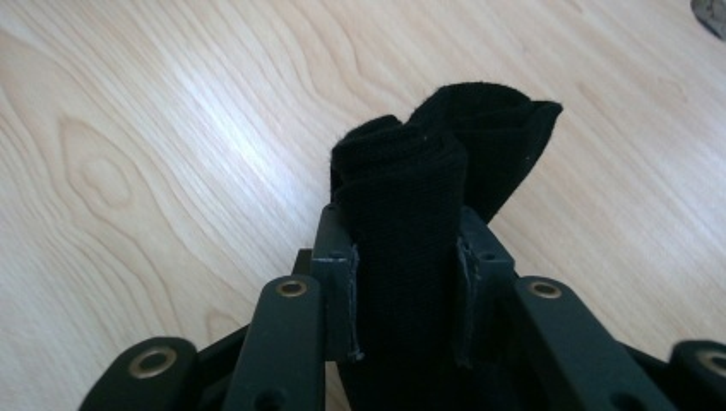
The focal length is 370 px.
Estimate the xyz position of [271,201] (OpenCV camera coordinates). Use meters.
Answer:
(-0.037, -0.002, 0.152)

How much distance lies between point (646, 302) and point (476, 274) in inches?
5.64

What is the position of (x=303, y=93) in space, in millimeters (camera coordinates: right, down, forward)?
(-27, -52, 174)

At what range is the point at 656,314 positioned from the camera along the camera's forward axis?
16.6cm

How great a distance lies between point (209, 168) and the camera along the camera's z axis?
15.2 cm

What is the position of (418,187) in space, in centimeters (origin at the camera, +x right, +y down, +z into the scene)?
(1.2, -0.4, 8.1)

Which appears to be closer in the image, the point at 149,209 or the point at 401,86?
the point at 149,209

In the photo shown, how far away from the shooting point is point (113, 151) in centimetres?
14.7

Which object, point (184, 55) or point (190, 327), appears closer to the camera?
point (190, 327)

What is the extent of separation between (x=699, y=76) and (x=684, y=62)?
0.50 inches

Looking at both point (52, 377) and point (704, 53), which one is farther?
point (704, 53)

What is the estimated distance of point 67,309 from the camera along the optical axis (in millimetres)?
124

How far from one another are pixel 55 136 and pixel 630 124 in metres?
0.280

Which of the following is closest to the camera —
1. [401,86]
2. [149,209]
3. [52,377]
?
[52,377]

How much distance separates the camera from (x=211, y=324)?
0.131 m

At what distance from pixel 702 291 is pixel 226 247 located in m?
0.217

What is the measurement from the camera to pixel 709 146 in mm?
214

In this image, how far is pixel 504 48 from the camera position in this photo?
211mm

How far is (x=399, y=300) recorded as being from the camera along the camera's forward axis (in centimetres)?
8.5

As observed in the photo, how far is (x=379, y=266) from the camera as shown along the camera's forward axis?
85 millimetres

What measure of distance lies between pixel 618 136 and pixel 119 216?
245mm

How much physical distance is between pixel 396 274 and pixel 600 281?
131 millimetres

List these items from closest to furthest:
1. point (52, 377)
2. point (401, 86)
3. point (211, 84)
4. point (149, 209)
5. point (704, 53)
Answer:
point (52, 377) < point (149, 209) < point (211, 84) < point (401, 86) < point (704, 53)
